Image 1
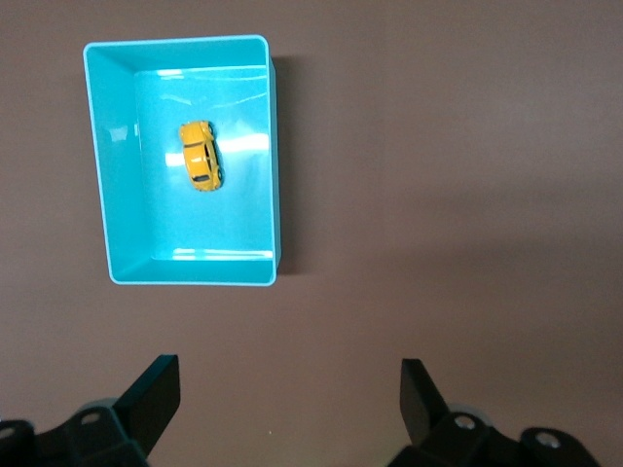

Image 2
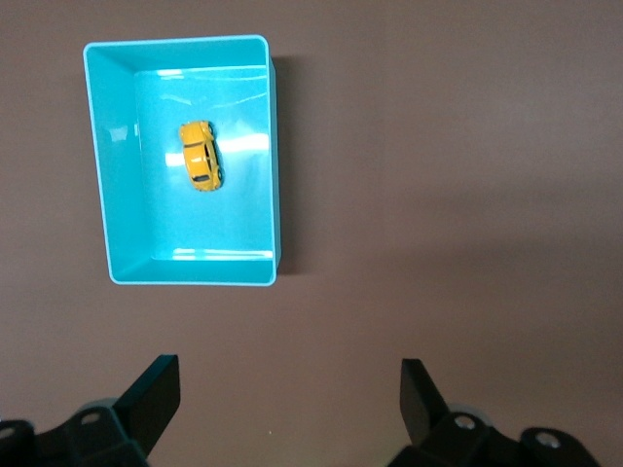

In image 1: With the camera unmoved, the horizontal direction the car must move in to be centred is right.
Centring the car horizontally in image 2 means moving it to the right.
